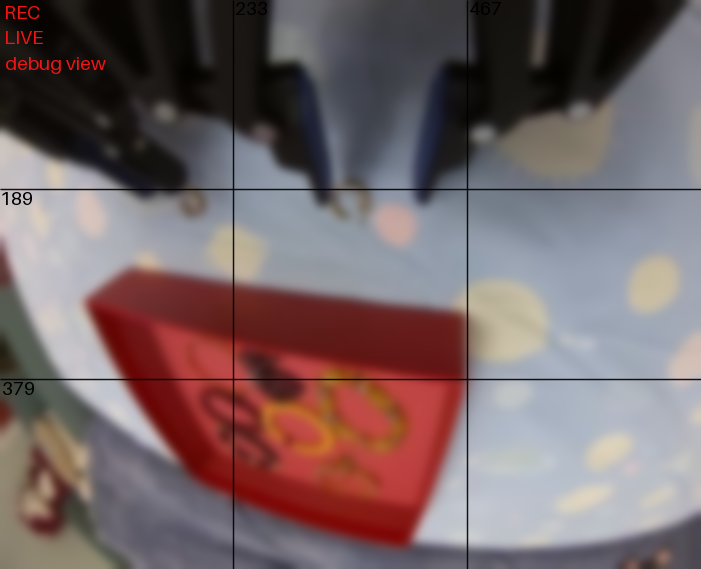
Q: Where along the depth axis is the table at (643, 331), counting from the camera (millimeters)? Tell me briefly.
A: About 125 mm from the camera.
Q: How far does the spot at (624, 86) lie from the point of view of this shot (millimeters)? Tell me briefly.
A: Roughly 80 mm.
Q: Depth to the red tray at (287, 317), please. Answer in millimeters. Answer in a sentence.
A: The depth is 154 mm.
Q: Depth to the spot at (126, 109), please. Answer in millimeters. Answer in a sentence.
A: The camera is 95 mm from the spot at (126, 109).
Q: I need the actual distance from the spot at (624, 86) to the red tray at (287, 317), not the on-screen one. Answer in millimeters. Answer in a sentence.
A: It comes to 184 mm.
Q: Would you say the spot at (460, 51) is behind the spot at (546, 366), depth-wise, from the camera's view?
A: no
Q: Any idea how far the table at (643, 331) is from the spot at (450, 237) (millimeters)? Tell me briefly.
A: Around 123 mm, point to point.
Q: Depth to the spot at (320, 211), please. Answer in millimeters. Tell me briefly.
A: About 151 mm.
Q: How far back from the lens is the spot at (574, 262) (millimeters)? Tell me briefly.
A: Looks like 125 mm.
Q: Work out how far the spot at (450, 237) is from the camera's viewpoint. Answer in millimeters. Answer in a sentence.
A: I'd say 139 mm.
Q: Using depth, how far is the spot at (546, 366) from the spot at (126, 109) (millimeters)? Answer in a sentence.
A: My estimate is 234 mm.
